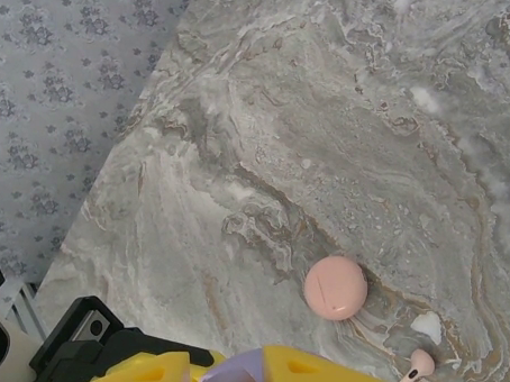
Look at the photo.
[request] Which direction, right or left, would a camera pan that heads toward the pink case at (x=335, y=288)?
[reply] Right.
[request] Stitching this image onto the right end of a panorama, would the pink case at (x=335, y=288) sit nearer the stitch line than the far edge?
[reply] No.
